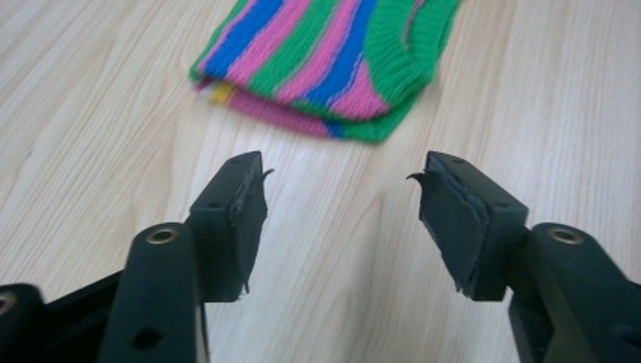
Operator: Estimate the distance from the camera to pixel [430, 126]. Round it. Don't use digits.
Robot: seventeen centimetres
Operator: Guess how far pixel [487, 106] is from the lens. Round it. Don't use digits.
Robot: seventeen centimetres
Operator: Give me the range from the camera to pixel [174, 70]. Round it. Don't use digits.
Robot: twenty-three centimetres
Operator: Which one's nearer, pixel [251, 26] or pixel [478, 333]?
Robot: pixel [478, 333]
